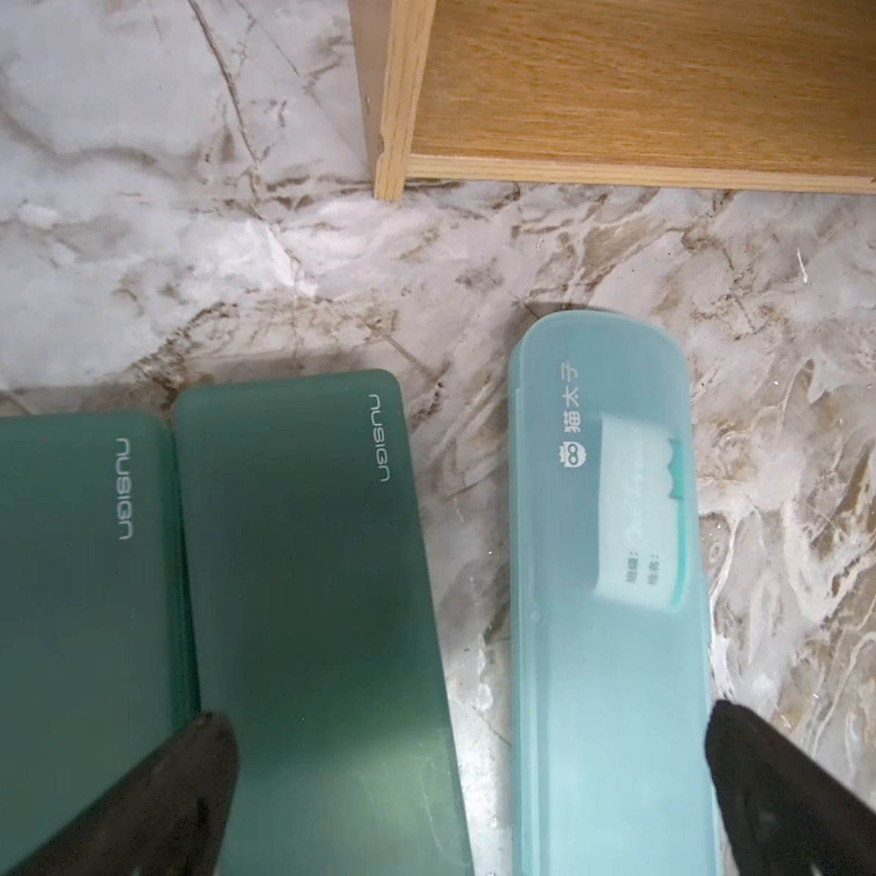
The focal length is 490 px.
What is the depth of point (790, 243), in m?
0.25
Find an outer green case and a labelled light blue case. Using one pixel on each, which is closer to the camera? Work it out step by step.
Outer green case: pixel (302, 527), depth ≈ 14.8 cm
Labelled light blue case: pixel (614, 789), depth ≈ 16.9 cm
Depths: 14.8 < 16.9
Closer to the camera: outer green case
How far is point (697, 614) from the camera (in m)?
0.19
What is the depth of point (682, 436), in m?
0.20
